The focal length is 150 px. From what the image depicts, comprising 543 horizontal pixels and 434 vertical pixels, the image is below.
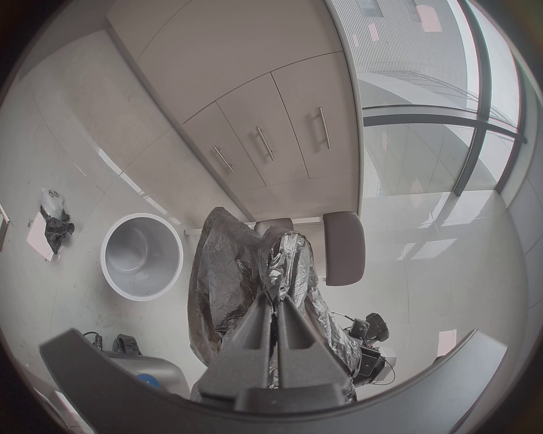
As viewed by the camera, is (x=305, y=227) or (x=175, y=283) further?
(x=305, y=227)

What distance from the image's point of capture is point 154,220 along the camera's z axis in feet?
1.110

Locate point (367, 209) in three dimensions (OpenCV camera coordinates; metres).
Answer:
(0.915, -0.074, 1.237)

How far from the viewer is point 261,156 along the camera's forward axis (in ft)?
1.959

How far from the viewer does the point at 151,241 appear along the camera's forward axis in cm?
46.2

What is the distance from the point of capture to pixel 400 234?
3.330 ft

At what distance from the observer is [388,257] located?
95.9 centimetres

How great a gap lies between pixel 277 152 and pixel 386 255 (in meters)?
1.152

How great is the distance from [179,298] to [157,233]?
38.2 centimetres

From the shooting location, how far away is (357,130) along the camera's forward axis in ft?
1.330

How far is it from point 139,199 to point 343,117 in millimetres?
807

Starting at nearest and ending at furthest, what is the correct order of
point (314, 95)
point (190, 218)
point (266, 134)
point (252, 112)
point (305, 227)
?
point (314, 95) → point (252, 112) → point (266, 134) → point (190, 218) → point (305, 227)

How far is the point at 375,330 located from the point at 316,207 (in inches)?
25.45

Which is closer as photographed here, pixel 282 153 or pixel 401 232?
pixel 282 153

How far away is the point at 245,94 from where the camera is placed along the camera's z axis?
39.0cm

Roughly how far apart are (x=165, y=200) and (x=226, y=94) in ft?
1.653

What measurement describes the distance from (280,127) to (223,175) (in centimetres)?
40.6

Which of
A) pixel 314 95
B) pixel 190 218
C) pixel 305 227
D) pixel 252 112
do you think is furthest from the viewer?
pixel 305 227

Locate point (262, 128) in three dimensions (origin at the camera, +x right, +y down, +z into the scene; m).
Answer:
(-0.033, -0.328, 0.490)

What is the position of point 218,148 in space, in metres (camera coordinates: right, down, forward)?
(-0.237, -0.312, 0.599)

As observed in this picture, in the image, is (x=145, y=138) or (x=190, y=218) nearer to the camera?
(x=145, y=138)

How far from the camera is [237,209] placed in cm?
104.0

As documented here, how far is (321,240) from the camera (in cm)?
106.7
